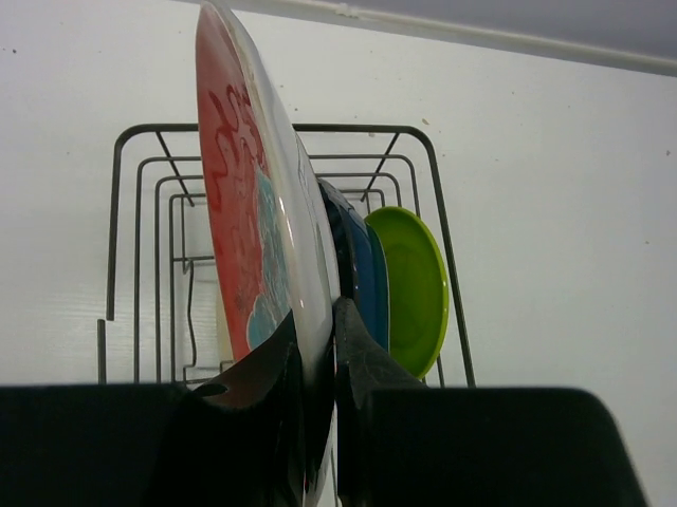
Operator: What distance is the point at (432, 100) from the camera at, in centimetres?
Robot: 49.6 centimetres.
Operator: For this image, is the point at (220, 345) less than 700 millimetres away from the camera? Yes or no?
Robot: Yes.
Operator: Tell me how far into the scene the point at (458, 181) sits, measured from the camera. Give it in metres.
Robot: 0.475 metres.
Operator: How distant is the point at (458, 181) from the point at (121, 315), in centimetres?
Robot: 37.4 centimetres.
